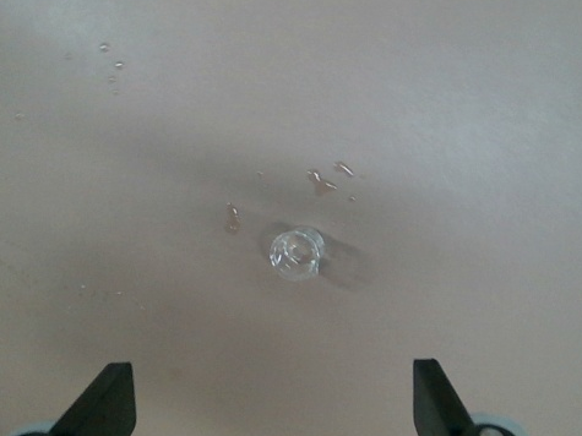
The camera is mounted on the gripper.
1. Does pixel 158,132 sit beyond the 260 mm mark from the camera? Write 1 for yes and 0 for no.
1
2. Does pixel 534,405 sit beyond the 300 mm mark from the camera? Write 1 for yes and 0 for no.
1
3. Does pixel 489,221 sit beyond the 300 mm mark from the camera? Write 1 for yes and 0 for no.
1
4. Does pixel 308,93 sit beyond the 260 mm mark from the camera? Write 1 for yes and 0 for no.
1
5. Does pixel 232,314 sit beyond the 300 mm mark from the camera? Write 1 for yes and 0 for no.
1
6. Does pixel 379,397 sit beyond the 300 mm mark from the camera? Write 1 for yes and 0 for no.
1
